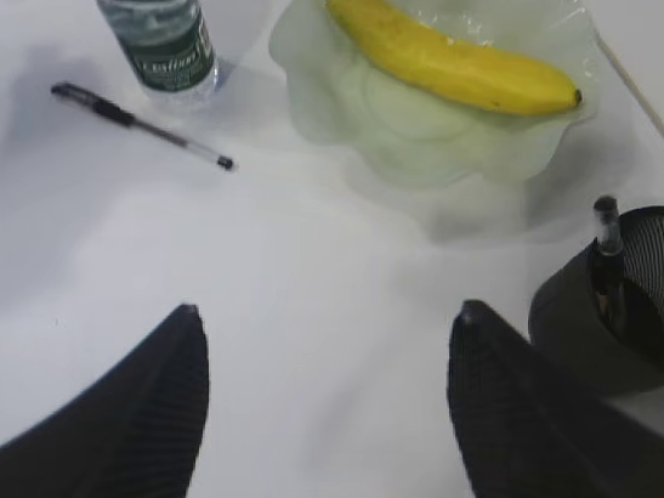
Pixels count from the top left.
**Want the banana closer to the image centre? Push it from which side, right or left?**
right

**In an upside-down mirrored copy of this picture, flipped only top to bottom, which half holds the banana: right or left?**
right

